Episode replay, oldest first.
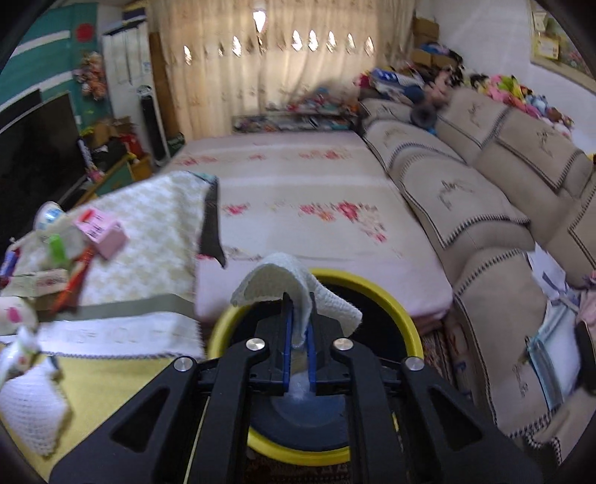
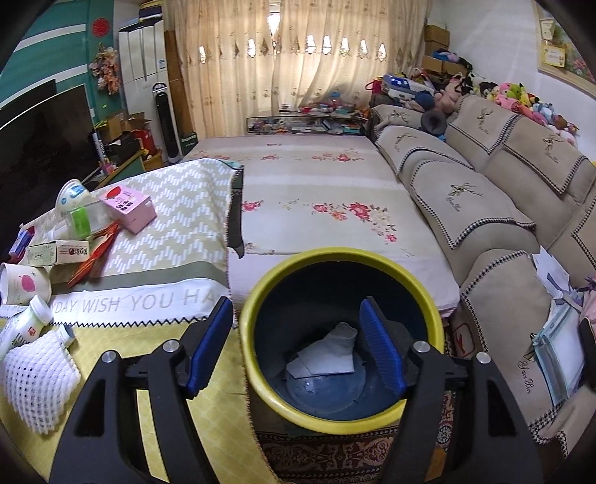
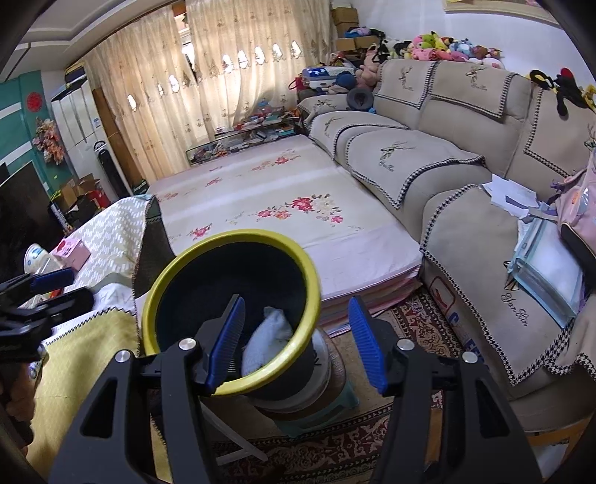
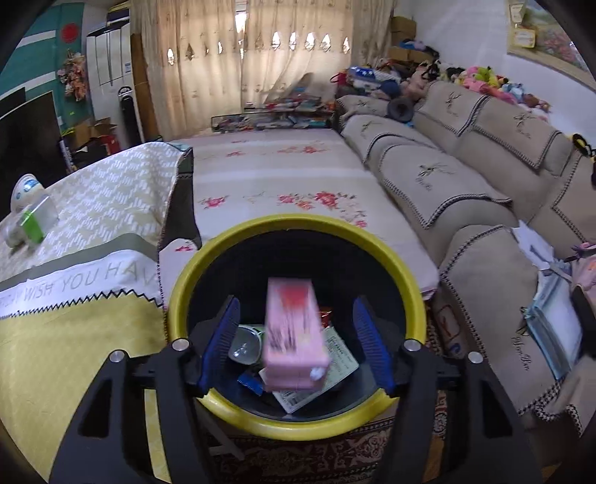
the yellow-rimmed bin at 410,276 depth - 8 in.
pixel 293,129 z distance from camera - 83 in.
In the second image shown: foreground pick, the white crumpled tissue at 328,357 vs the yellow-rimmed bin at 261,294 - The yellow-rimmed bin.
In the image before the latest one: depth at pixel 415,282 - 33 in.
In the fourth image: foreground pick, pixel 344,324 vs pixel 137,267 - Pixel 137,267.
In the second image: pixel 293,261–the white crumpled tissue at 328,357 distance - 10 in.
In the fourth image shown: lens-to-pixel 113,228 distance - 7 in.
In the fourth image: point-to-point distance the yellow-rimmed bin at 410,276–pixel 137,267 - 10 in.
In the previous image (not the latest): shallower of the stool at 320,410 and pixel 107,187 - The stool at 320,410.
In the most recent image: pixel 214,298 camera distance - 10 in.
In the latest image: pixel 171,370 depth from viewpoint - 2 in.
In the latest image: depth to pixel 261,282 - 11 in.
